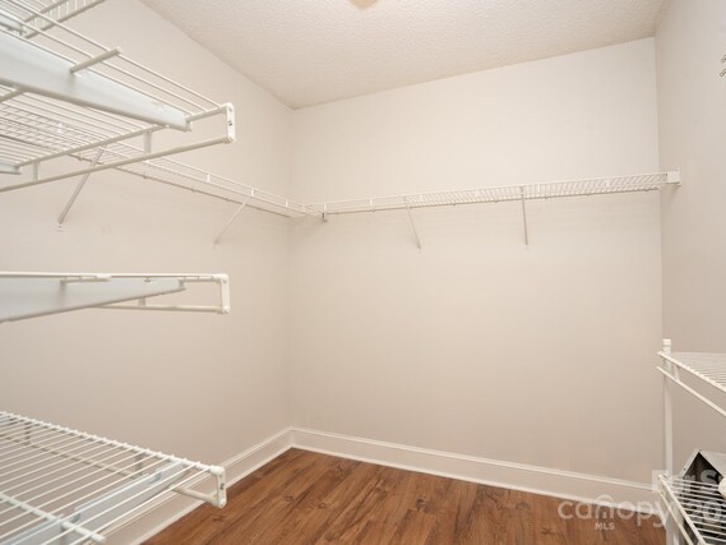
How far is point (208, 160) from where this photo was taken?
6.84 ft

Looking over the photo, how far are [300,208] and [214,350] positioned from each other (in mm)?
1021

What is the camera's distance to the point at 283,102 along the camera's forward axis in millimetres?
2703

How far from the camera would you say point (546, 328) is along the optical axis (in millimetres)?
2053

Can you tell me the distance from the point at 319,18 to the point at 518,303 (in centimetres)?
179

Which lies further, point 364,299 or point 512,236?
point 364,299

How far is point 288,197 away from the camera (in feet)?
9.05

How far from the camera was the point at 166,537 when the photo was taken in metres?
1.74

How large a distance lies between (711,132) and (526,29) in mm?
994

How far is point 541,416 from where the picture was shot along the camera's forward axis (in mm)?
2058

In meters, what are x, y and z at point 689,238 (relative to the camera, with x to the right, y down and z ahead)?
(1.34, -0.14, 1.51)

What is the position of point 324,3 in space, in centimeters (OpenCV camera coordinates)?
(-17, -122, 172)

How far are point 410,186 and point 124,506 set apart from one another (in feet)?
6.82

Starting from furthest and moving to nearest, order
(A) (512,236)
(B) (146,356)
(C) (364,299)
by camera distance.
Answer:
(C) (364,299)
(A) (512,236)
(B) (146,356)

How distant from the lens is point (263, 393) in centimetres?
248

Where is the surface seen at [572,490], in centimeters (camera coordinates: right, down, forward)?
(111, 115, 197)

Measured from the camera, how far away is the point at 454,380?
2260 mm

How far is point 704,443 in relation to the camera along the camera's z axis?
4.44 feet

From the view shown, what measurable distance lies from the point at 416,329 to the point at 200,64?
1.93m

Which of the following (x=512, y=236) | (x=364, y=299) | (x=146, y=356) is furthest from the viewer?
(x=364, y=299)

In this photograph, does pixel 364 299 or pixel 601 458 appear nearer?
pixel 601 458

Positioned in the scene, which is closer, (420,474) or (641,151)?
(641,151)

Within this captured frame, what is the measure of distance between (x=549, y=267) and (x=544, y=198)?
377 mm
